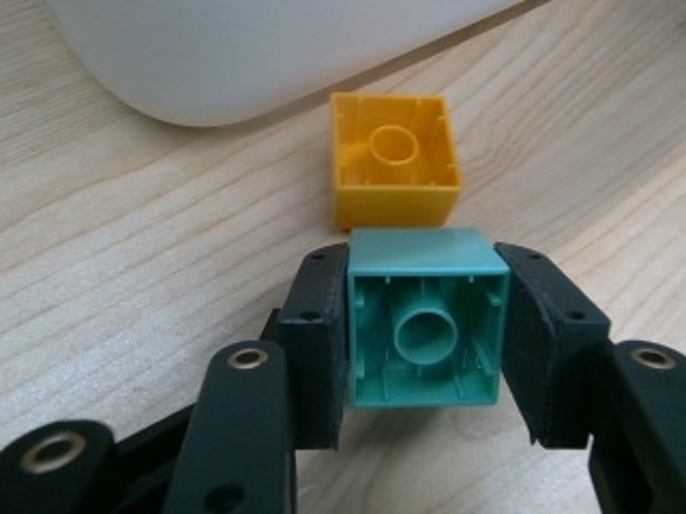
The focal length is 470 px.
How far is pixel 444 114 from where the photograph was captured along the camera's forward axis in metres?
0.123

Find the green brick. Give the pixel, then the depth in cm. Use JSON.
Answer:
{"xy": [425, 326], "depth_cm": 9.2}

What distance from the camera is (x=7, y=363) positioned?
111mm

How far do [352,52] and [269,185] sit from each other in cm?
4.6

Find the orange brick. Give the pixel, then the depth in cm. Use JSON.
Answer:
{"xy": [395, 161], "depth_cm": 11.7}

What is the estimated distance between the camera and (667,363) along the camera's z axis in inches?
2.52

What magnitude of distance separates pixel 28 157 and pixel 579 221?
0.533 feet

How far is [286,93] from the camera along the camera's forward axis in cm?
13.3

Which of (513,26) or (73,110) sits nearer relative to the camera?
(73,110)

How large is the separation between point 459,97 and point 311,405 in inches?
4.87

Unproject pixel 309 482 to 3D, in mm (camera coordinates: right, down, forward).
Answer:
(-7, 50, 104)

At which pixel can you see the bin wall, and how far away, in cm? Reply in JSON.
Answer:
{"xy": [264, 54], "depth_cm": 11.7}

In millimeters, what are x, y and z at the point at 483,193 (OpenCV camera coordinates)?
(44, -20, 142)

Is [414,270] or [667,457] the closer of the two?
[667,457]

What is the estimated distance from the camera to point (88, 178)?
13.4cm

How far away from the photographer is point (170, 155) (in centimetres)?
14.0

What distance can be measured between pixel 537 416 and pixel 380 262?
3.9 centimetres

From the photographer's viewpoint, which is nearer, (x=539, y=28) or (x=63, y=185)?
(x=63, y=185)

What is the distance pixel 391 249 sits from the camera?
94mm

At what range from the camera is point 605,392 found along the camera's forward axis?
6.7 centimetres
